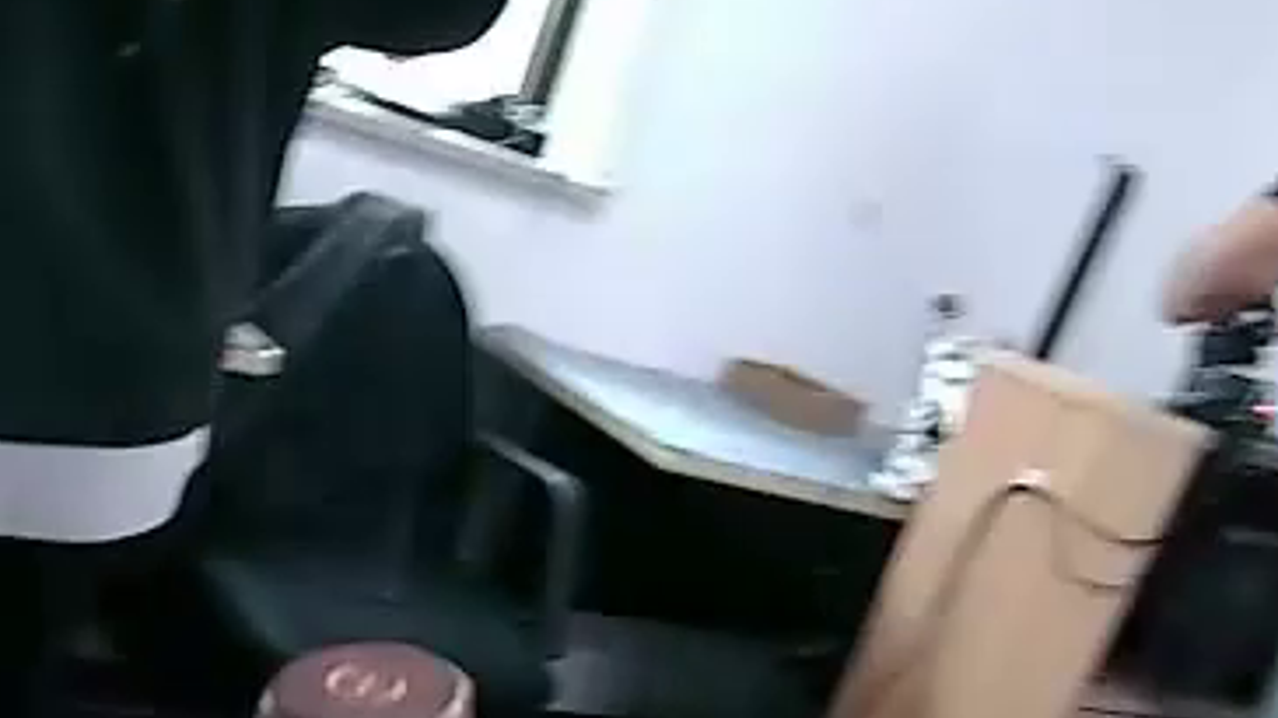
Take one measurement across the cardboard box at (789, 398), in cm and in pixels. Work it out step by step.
Actual span ~ 21.7 cm
Endpoints: (727, 373), (860, 426)
Span in the image = sqrt((860 - 727)**2 + (426 - 373)**2) = 143 px
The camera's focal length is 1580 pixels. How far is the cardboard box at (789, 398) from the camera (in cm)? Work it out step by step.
Distance from the camera = focal length * actual span / span in the image = 1580 * 21.7 / 143 = 239.8 cm
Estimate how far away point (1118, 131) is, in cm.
259.8
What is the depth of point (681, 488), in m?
2.44
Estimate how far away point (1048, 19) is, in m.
2.48
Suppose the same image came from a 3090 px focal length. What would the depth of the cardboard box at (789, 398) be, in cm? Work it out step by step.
Distance from the camera = focal length * actual span / span in the image = 3090 * 21.7 / 143 = 468.9 cm
